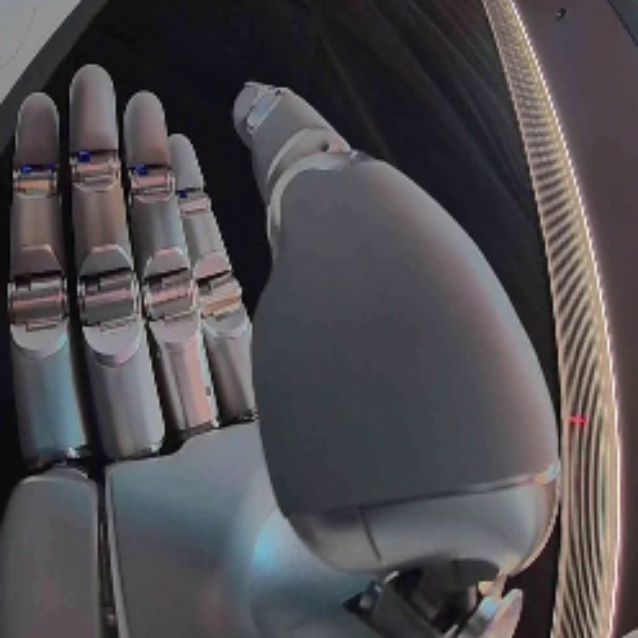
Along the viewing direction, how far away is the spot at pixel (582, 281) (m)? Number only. 1.50
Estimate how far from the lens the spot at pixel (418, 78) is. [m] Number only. 1.17
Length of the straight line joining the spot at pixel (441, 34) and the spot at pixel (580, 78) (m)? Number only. 0.95
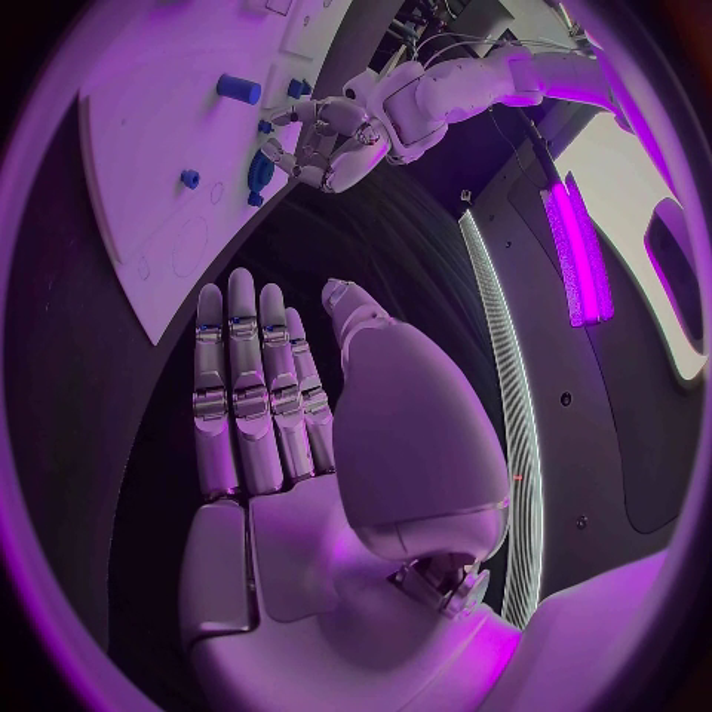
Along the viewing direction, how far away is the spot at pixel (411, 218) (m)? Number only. 1.57
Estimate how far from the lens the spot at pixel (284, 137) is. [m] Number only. 0.26
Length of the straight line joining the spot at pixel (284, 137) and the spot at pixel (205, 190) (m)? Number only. 0.20
